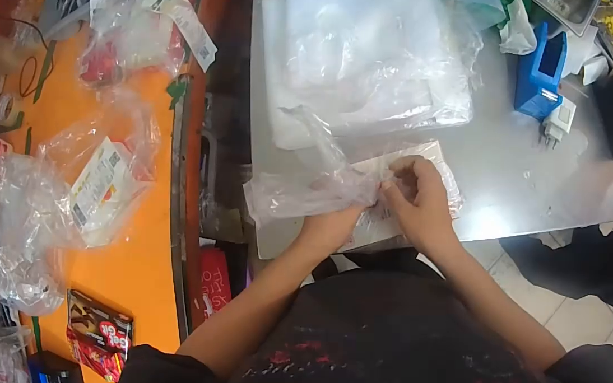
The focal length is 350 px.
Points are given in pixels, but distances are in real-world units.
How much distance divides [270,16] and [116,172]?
364mm

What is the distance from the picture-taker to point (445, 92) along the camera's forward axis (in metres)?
0.48

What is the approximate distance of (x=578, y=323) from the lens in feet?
3.30

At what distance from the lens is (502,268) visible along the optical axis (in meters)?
1.19

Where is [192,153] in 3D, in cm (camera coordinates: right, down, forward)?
(-20.8, -6.9, 60.0)

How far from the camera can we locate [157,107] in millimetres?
567

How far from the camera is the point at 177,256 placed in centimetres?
54.8

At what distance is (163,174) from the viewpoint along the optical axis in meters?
0.55

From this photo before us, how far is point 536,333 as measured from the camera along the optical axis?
0.916 ft

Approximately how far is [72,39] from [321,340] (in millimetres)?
843

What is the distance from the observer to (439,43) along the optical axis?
1.529 ft

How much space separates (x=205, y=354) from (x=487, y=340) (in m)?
0.27

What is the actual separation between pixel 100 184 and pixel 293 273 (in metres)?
0.38

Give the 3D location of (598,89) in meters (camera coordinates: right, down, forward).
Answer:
(0.518, -0.196, 0.436)

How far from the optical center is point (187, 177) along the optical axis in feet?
1.92

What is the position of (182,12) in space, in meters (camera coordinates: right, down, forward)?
(-0.229, -0.317, 0.527)
